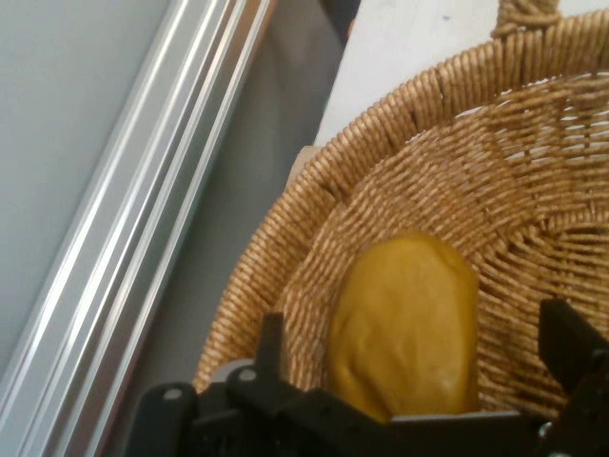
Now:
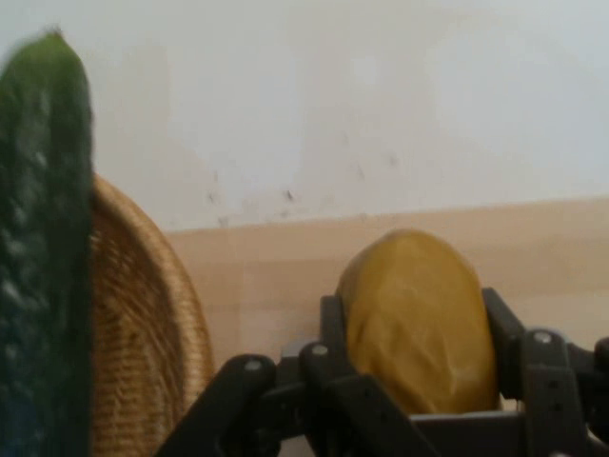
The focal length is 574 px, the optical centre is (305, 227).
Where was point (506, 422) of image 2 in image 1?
on the gripper
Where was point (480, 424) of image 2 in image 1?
on the gripper
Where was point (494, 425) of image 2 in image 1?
on the gripper
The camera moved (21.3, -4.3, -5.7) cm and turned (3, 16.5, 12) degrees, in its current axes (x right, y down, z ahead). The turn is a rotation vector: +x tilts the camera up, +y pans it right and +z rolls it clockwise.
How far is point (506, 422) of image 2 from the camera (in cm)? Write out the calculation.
In image 1: it moves with the camera, so can't triangulate
Depth by eye ≈ 11.1 cm
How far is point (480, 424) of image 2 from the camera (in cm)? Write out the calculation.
In image 1: it moves with the camera, so can't triangulate
Depth by eye ≈ 11.1 cm
